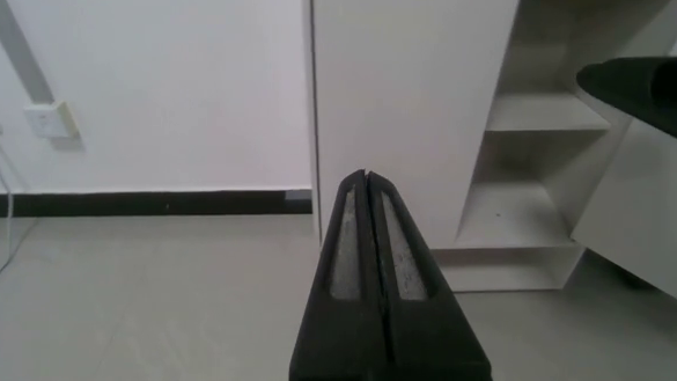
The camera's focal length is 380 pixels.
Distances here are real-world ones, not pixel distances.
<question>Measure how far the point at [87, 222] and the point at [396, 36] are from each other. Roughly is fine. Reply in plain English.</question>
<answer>In the real scene, the point at [87, 222] and the point at [396, 36] are separated by 91 cm, point to point.</answer>
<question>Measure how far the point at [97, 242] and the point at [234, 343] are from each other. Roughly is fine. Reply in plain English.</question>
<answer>In the real scene, the point at [97, 242] and the point at [234, 343] are separated by 46 cm, point to point.</answer>
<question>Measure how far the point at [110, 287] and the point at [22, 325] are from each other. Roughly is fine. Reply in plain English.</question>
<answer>In the real scene, the point at [110, 287] and the point at [22, 325] are separated by 17 cm, point to point.</answer>
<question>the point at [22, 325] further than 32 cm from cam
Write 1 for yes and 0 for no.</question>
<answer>1</answer>
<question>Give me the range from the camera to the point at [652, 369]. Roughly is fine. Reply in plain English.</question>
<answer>The point at [652, 369] sits 71 cm from the camera.</answer>
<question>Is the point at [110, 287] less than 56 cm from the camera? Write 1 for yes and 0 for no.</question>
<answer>0</answer>
